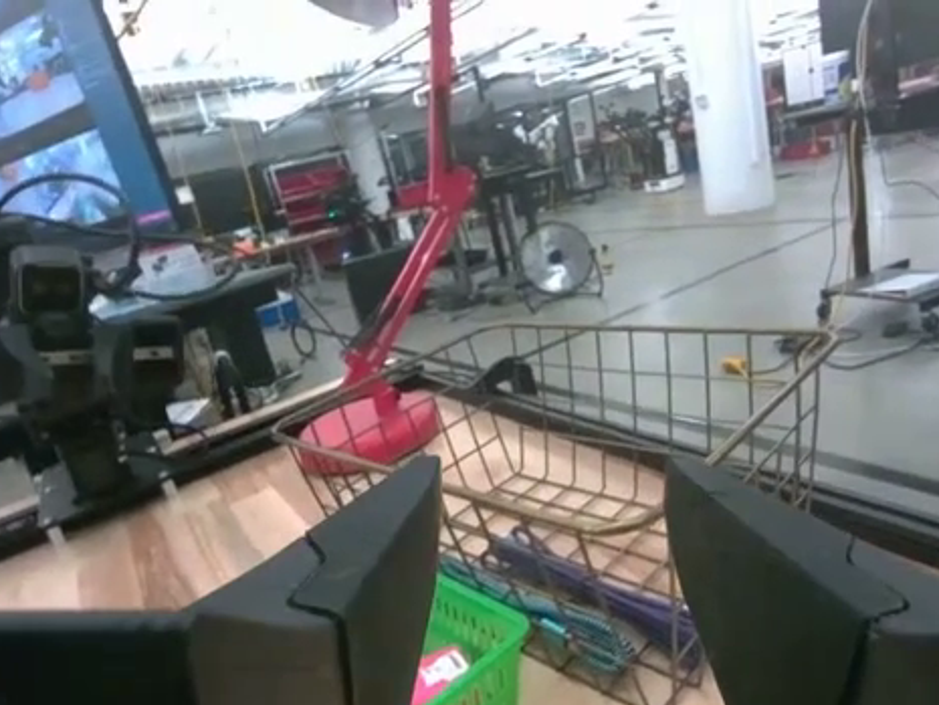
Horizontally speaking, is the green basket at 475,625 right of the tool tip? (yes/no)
no
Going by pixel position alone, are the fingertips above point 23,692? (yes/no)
yes
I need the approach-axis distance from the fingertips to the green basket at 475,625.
16.3 centimetres
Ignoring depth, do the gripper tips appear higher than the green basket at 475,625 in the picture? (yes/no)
yes
